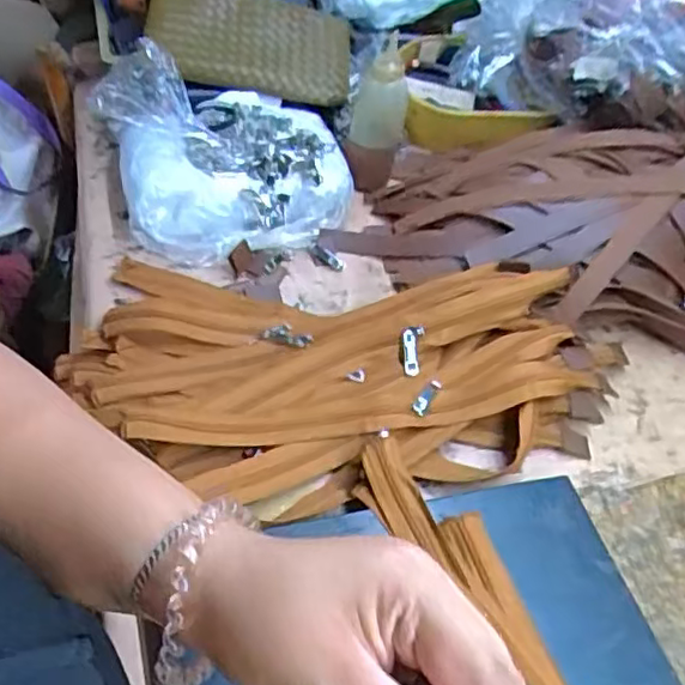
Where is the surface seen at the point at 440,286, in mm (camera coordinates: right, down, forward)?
(76, -44, 611)

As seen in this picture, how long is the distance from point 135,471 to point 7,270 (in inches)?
19.88

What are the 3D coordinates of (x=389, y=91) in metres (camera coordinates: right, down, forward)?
(0.039, -0.224, 0.679)

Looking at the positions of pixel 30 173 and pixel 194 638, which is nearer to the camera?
pixel 194 638

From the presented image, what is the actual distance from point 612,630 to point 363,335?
26.0cm

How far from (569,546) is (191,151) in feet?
1.455

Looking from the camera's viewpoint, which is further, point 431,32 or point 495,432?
point 431,32

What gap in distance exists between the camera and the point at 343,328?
59.4cm

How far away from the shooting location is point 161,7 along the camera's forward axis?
2.306ft

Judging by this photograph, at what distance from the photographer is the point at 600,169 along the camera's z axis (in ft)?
2.207

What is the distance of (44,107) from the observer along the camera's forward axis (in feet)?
2.722

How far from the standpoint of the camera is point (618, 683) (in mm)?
450

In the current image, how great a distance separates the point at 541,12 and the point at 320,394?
1.480 feet

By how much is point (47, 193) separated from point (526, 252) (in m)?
0.531

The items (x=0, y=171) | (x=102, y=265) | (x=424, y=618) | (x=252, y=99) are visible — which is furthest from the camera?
(x=0, y=171)

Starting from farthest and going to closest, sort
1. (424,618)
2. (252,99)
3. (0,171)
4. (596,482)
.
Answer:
(0,171) → (252,99) → (596,482) → (424,618)

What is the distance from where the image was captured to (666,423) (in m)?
0.607

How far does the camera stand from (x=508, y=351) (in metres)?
0.584

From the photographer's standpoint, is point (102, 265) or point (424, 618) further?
point (102, 265)

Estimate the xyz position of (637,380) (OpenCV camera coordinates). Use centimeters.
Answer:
(23.4, 3.2, 63.3)

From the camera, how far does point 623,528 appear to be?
0.537 metres

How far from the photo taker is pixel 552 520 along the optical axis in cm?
50.6

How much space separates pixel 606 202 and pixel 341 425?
0.303m
